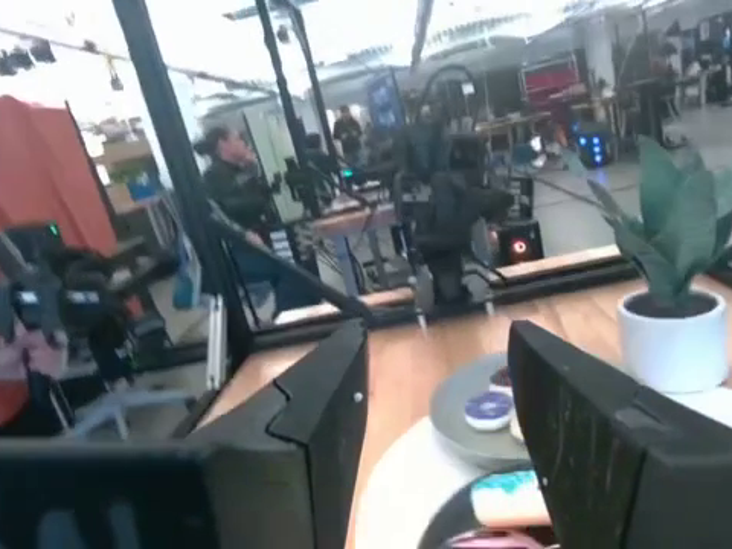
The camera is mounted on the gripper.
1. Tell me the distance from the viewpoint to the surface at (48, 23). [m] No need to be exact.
About 3.49 m.
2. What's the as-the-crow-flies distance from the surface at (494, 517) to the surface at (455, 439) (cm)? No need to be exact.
Estimated: 17 cm.
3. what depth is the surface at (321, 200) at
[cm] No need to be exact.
267 cm from the camera.
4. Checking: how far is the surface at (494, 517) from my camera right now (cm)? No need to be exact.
30 cm or so.
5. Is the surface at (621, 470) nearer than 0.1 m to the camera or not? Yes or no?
yes
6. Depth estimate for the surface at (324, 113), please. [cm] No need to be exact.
331 cm.
